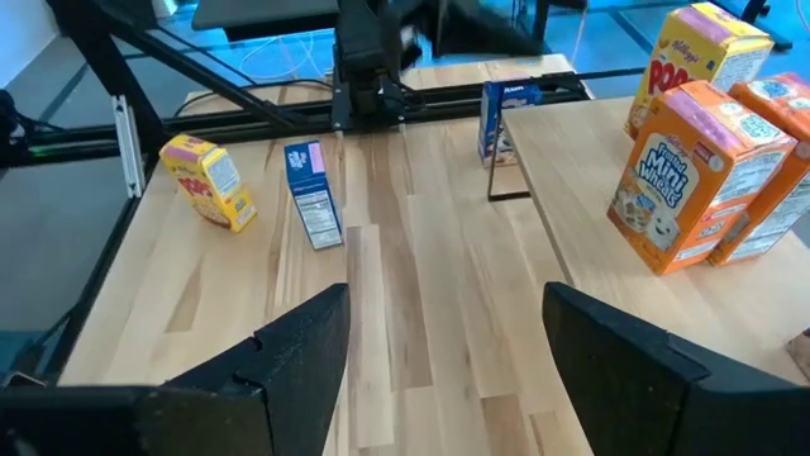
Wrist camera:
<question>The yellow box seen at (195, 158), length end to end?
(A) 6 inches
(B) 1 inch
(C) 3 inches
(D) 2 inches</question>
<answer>(A)</answer>
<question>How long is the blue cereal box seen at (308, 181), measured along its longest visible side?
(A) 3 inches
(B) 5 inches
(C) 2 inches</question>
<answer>(B)</answer>
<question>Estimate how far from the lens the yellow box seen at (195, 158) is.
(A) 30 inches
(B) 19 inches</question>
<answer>(B)</answer>
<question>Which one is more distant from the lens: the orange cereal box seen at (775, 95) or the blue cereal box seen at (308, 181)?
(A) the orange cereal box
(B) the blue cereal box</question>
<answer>(B)</answer>
